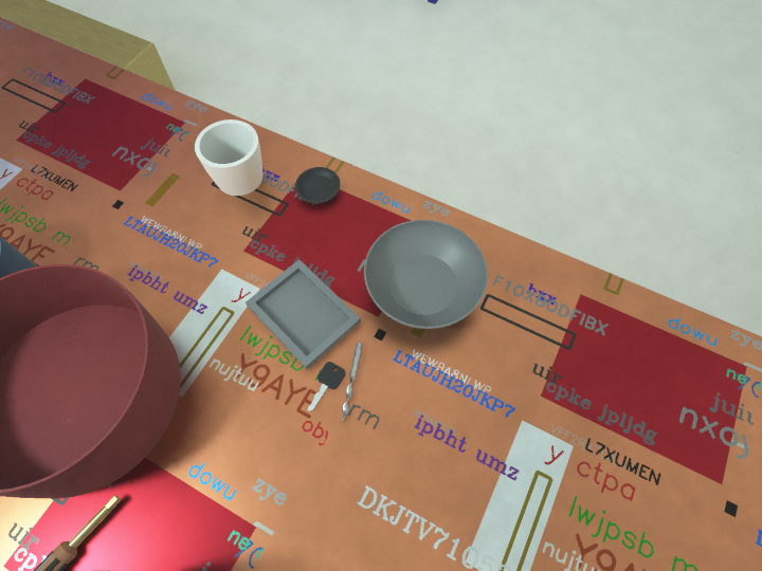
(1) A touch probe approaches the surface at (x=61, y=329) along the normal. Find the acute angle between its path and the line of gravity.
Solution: 0°
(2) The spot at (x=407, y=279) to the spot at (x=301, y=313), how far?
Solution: 0.11 metres
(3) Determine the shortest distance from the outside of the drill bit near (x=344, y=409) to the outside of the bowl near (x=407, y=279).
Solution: 0.04 metres
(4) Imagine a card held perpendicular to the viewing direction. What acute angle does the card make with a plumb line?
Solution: 63°
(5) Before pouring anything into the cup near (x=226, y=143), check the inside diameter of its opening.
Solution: 0.06 metres
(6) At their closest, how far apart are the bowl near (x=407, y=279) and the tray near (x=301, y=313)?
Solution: 0.02 metres
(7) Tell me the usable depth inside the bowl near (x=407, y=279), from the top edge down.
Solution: 0.03 metres
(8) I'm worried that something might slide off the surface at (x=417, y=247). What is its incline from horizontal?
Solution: 37°
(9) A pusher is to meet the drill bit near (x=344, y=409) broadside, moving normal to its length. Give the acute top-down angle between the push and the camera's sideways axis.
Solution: 11°
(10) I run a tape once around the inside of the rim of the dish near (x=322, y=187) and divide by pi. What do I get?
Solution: 0.05 metres
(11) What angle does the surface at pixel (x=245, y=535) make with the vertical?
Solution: 90°
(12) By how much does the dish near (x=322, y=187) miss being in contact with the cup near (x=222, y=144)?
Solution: 0.04 metres
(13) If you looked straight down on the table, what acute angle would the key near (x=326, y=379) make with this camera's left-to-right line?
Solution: 60°
